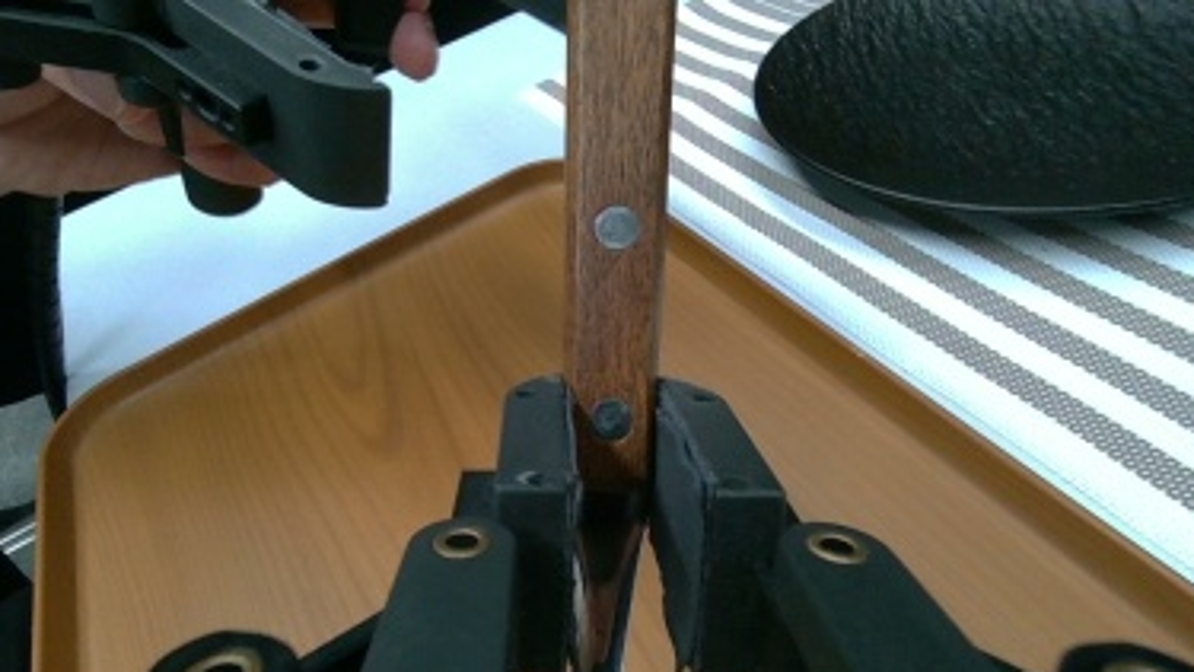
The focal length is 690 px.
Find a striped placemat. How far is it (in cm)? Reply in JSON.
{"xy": [1039, 320], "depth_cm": 22.7}
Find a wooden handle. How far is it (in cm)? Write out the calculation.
Position in the image: (609, 199)
Edges: (569, 243), (664, 243)
Size in pixels = 664 - 569 = 95 px
True size ≈ 1.1 cm
Depth = focal length * true size / size in pixels = 690 * 1.1 / 95 = 8.0 cm
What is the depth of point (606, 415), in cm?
8.6
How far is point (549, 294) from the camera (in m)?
0.285
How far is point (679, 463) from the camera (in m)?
0.079
